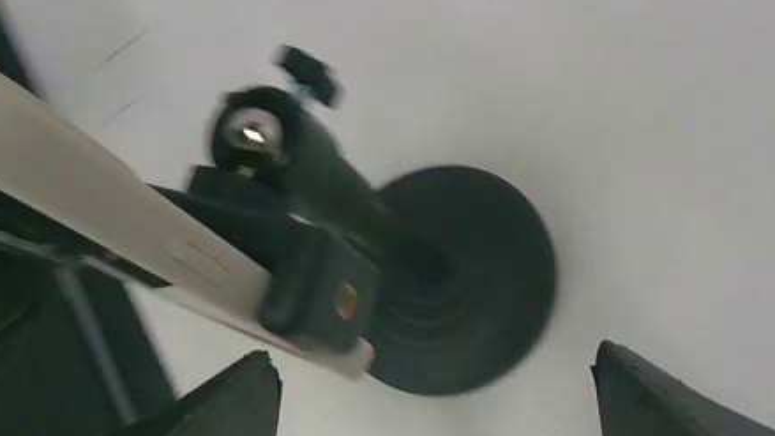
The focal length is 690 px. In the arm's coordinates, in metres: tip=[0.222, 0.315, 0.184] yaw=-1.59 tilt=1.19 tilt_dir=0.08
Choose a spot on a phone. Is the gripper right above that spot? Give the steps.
Phone: pixel (37, 159)
Spot straight below the gripper: (530, 431)
Error right in the image ≈ -0.038 m
Error up in the image ≈ 0.017 m
Image right, in the arm's axes = (cos(yaw), sin(yaw)) = (cos(-1.59), sin(-1.59)) = (-0.019, -1.000)
Image up, in the arm's axes = (-sin(yaw), cos(yaw)) = (1.000, -0.019)
Move = error right × image right + error up × image up = -0.038 × (-0.019, -1.000) + 0.017 × (1.000, -0.019) = (0.018, 0.038) m
New position = tip + move = (0.222, 0.315) + (0.018, 0.038) = (0.240, 0.353) m
Length of the move = √(0.018² + 0.038²) = 0.042 m
Lined up (within 0.02 m)? 0.042 ≥ 0.02, so no
